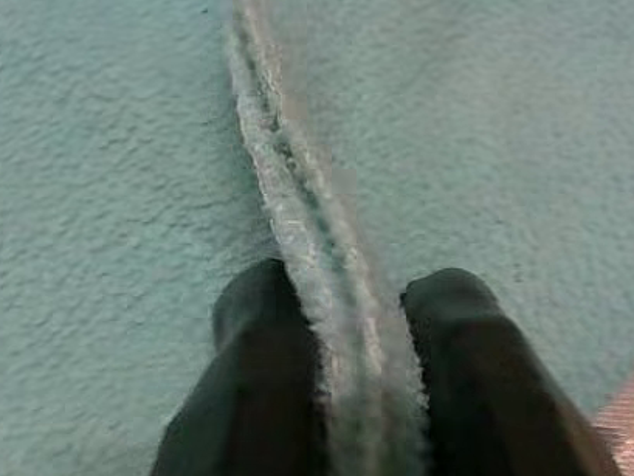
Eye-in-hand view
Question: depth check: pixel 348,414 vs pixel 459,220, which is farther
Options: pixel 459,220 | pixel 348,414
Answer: pixel 459,220

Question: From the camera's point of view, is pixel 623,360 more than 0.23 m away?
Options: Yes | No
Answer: No

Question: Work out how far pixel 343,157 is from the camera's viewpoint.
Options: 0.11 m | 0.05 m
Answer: 0.11 m

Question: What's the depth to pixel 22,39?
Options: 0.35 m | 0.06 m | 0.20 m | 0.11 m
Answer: 0.11 m

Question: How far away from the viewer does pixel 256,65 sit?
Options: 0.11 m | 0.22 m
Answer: 0.11 m

